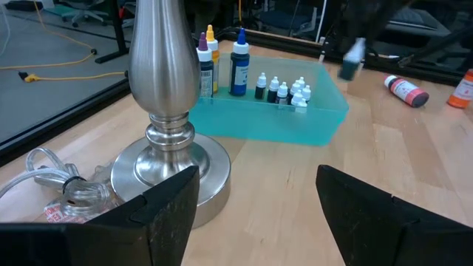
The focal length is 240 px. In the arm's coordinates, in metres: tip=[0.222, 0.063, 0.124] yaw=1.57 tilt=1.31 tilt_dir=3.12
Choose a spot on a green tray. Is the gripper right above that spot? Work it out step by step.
Green tray: at (296, 127)
Where the gripper would land: below the image
Offset right in the image: about 0.081 m
Offset up in the image: about 0.206 m
Image right, in the arm's axes = (cos(yaw), sin(yaw)) = (cos(1.57), sin(1.57)) = (0.001, 1.000)
Image up, in the arm's axes = (-sin(yaw), cos(yaw)) = (-1.000, 0.001)
Move = offset right * image right + offset up * image up = 0.081 * (0.001, 1.000) + 0.206 * (-1.000, 0.001) = (-0.206, 0.081) m
Goal = tip + move = (0.222, 0.063) + (-0.206, 0.081) = (0.016, 0.144) m
Length of the move = sqrt((-0.206)^2 + 0.081^2) = 0.221 m
Lined up (within 0.02 m)? 0.221 >= 0.02, so no
